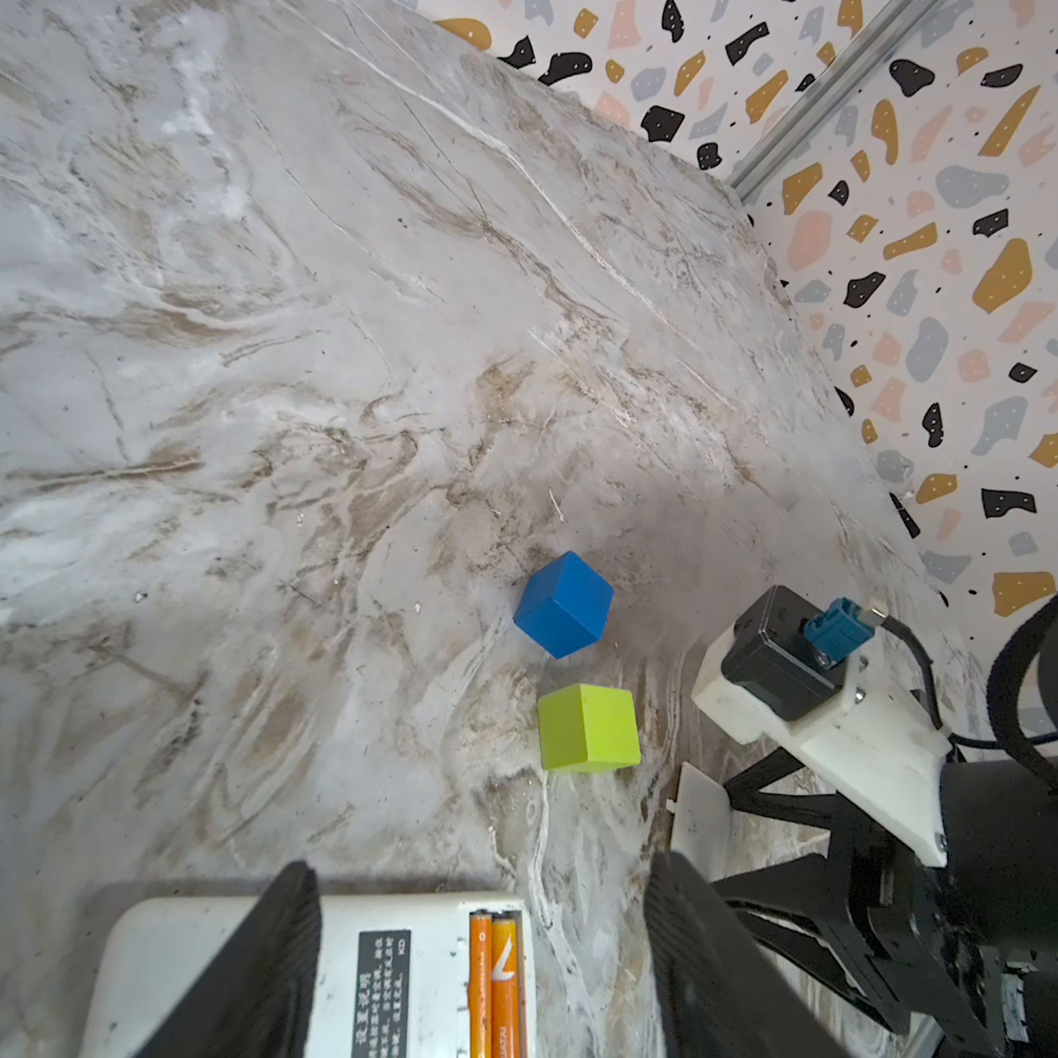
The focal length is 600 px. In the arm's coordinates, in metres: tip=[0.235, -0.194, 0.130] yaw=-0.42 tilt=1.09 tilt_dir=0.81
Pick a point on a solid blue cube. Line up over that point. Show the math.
Solid blue cube: pixel (567, 597)
Where the gripper would land: (259, 914)
Error right in the image ≈ 0.104 m
Error up in the image ≈ 0.113 m
Image right, in the arm's axes = (cos(yaw), sin(yaw)) = (cos(-0.42), sin(-0.42)) = (0.913, -0.408)
Image up, in the arm's axes = (-sin(yaw), cos(yaw)) = (0.408, 0.913)
Move = error right × image right + error up × image up = 0.104 × (0.913, -0.408) + 0.113 × (0.408, 0.913) = (0.141, 0.061) m
New position = tip + move = (0.235, -0.194) + (0.141, 0.061) = (0.376, -0.133) m
Length of the move = √(0.141² + 0.061²) = 0.154 m
Lined up to begin with (within 0.02 m)? 0.154 ≥ 0.02, so no
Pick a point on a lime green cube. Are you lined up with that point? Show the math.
Lime green cube: pixel (591, 740)
Where the gripper would land: (259, 914)
Error right in the image ≈ 0.112 m
Error up in the image ≈ 0.056 m
Image right, in the arm's axes = (cos(yaw), sin(yaw)) = (cos(-0.42), sin(-0.42)) = (0.913, -0.408)
Image up, in the arm's axes = (-sin(yaw), cos(yaw)) = (0.408, 0.913)
Move = error right × image right + error up × image up = 0.112 × (0.913, -0.408) + 0.056 × (0.408, 0.913) = (0.125, 0.005) m
New position = tip + move = (0.235, -0.194) + (0.125, 0.005) = (0.360, -0.189) m
Length of the move = √(0.125² + 0.005²) = 0.125 m
Lined up (within 0.02 m)? 0.125 ≥ 0.02, so no
